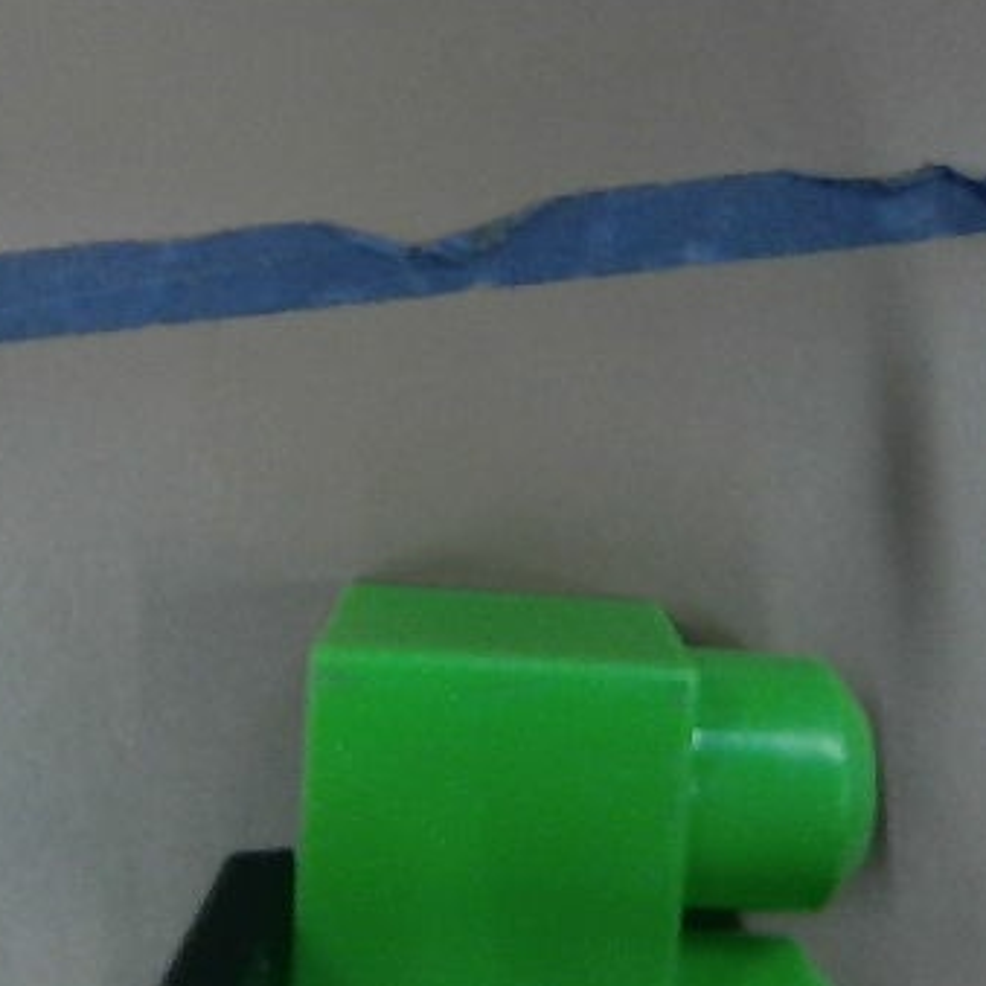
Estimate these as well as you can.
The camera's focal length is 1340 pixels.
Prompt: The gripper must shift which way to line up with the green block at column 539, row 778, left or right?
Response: left

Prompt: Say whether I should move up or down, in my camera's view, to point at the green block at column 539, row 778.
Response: up

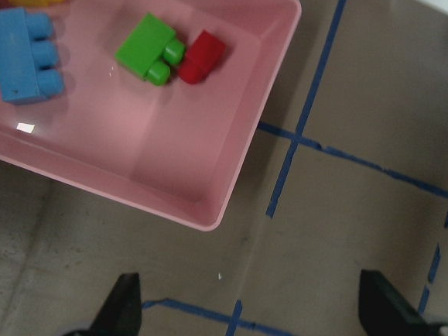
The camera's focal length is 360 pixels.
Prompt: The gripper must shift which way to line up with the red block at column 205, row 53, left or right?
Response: left

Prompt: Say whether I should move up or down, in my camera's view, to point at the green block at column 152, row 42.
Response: up

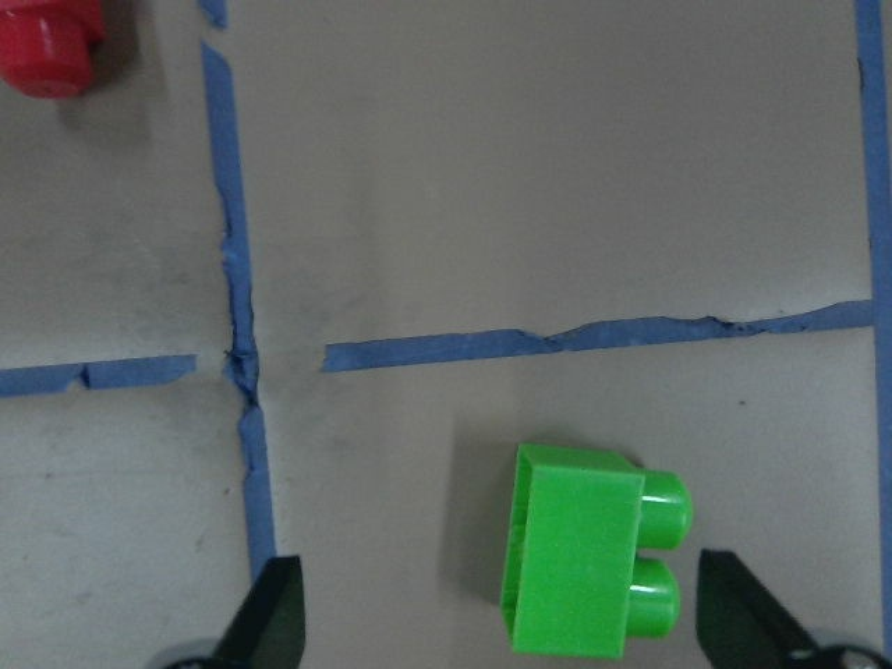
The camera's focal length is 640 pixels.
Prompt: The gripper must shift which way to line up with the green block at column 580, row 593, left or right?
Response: right

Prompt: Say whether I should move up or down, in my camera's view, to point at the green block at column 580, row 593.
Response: down

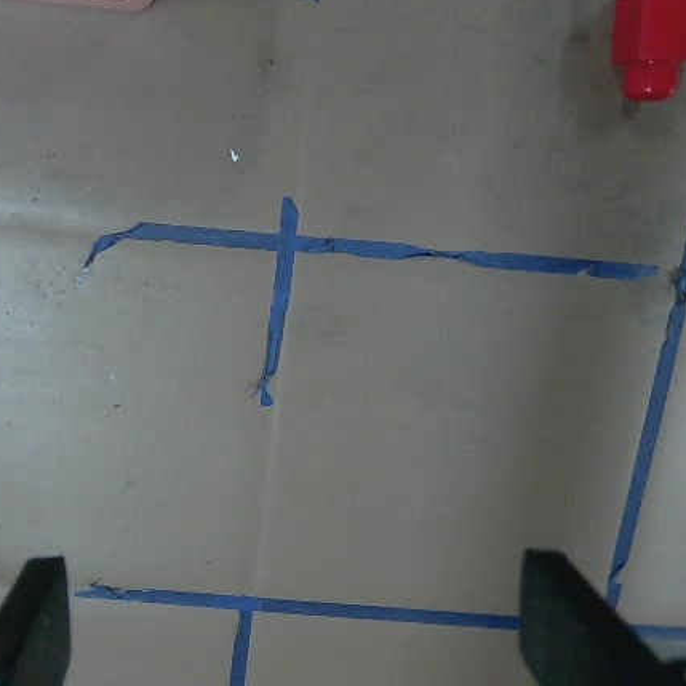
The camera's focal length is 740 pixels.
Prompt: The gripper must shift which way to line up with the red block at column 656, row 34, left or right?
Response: right

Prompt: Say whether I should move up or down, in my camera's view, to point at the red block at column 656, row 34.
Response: up

